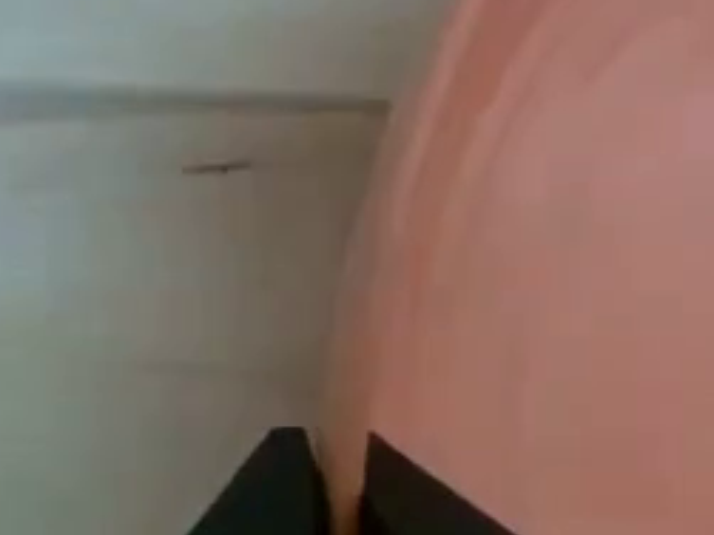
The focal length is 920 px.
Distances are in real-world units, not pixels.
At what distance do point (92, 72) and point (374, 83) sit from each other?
5.3 cm

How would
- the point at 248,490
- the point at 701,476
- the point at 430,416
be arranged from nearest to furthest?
the point at 248,490, the point at 430,416, the point at 701,476

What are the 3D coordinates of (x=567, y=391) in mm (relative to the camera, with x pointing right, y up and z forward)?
(28, -17, 130)

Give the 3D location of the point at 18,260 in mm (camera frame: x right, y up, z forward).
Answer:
(-54, 1, 141)

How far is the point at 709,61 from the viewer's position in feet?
0.448

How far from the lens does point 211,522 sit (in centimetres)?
7.8

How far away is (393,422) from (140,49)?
0.256 feet

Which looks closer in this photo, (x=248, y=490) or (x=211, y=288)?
(x=248, y=490)

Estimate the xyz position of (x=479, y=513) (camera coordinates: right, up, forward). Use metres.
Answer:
(0.010, -0.022, 0.082)

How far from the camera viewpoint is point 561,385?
0.129m

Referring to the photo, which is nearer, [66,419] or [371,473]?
[371,473]

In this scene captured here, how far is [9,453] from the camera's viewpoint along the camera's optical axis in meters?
0.138

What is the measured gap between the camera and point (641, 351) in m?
0.135

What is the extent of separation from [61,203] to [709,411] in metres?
0.104

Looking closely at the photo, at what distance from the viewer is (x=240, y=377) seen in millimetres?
158

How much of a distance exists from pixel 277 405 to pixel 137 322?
29 mm

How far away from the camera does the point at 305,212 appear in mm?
165

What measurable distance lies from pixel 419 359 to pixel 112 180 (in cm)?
6.3

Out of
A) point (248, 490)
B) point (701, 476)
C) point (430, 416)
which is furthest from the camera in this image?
point (701, 476)

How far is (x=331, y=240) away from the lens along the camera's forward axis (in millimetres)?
168

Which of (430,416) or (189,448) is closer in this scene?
(430,416)

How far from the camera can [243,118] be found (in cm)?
16.1

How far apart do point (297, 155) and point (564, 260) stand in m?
0.056
